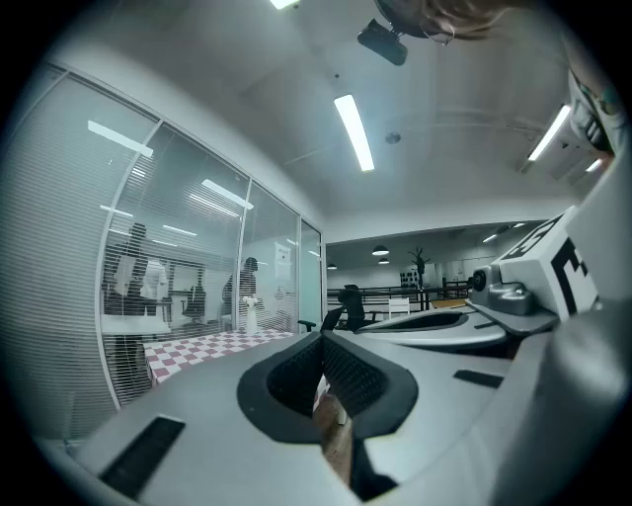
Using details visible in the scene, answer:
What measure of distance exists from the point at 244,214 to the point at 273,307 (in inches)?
43.11

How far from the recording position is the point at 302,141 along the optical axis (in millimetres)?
1919

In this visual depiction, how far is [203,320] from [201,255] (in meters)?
0.519

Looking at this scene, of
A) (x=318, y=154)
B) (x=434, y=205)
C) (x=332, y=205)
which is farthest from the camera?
(x=332, y=205)

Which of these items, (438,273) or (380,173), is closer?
(380,173)

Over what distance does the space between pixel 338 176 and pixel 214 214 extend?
220.5cm

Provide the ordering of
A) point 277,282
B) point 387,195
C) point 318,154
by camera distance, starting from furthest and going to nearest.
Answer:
point 387,195 → point 318,154 → point 277,282

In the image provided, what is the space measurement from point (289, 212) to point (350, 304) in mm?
1790

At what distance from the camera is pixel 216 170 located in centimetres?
113.2

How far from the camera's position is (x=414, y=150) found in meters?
1.886

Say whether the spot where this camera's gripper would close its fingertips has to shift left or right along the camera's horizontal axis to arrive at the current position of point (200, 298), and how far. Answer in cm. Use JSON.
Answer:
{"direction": "left", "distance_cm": 91.8}

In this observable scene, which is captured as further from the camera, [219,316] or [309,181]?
[309,181]

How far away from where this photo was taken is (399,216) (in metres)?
2.635

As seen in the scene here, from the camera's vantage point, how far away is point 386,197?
9.256ft

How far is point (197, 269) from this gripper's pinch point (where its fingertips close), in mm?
1274

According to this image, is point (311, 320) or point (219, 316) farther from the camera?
point (311, 320)

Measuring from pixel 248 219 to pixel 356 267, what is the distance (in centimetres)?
381.5

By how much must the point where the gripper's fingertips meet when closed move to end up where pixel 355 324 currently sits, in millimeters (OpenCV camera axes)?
(631, 1143, 2272)

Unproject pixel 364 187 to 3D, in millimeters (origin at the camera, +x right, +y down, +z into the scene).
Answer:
(977, -1407, 2860)

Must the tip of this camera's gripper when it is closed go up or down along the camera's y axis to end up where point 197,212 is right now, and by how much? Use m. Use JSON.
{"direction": "up", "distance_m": 0.392}

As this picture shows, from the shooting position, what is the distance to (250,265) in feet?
4.766

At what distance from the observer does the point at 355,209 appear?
3.089 metres

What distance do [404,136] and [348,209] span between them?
1767mm

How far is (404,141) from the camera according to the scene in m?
1.771

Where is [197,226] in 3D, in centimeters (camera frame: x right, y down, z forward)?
(-95.1, -22.5, 98.9)

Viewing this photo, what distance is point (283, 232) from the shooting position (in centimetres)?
201.4

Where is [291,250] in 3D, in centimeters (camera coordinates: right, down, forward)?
(-37.8, -6.5, 214.7)
